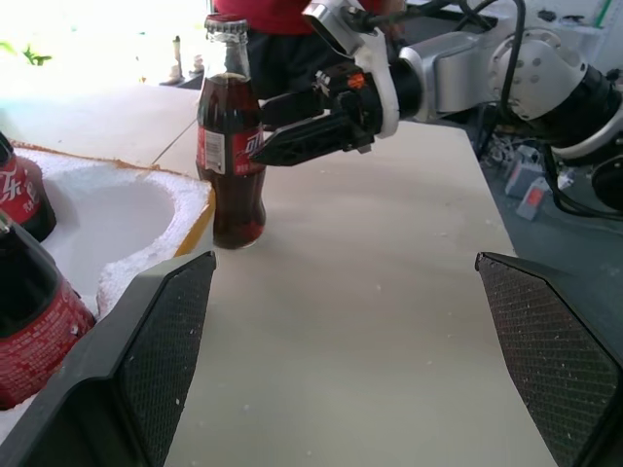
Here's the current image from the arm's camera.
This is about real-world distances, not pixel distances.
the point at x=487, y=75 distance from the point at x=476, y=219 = 16.6 centimetres
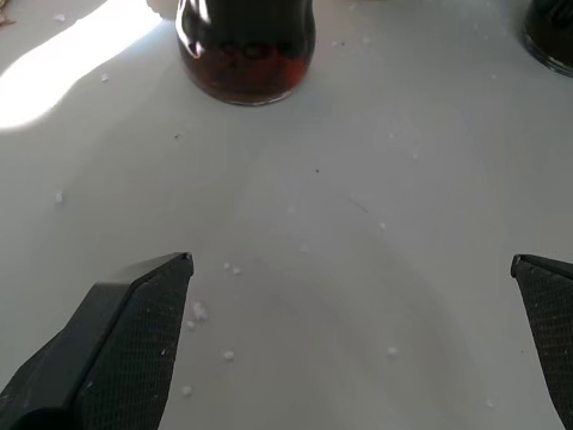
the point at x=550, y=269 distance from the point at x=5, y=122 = 18.7 centimetres
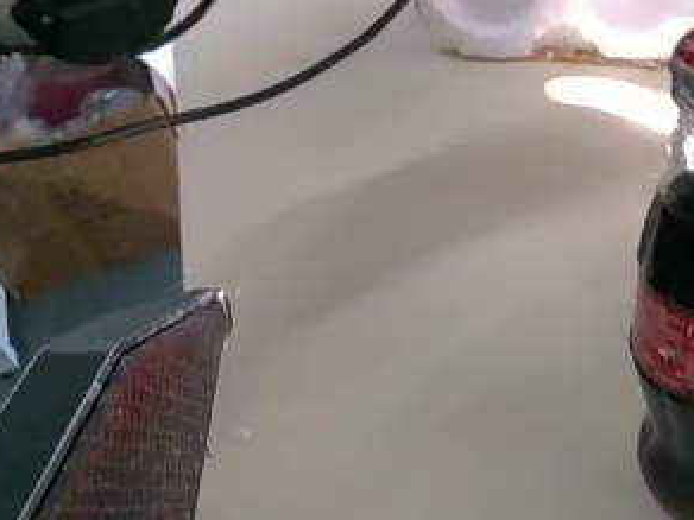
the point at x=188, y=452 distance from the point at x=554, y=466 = 28.7 centimetres
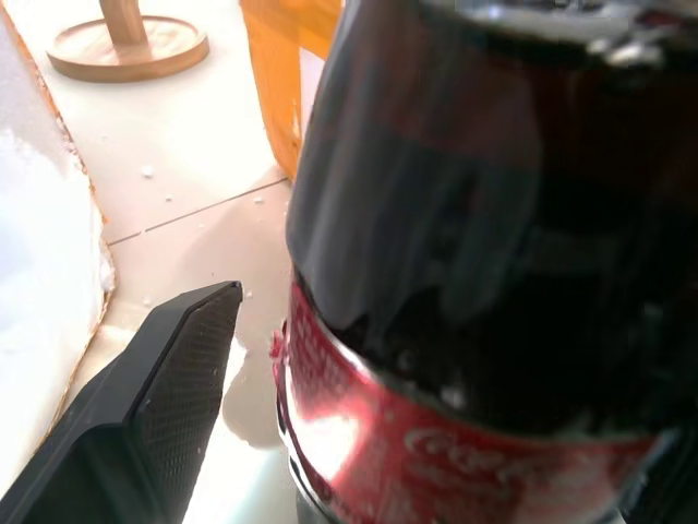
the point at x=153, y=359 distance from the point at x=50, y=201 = 11.0 centimetres
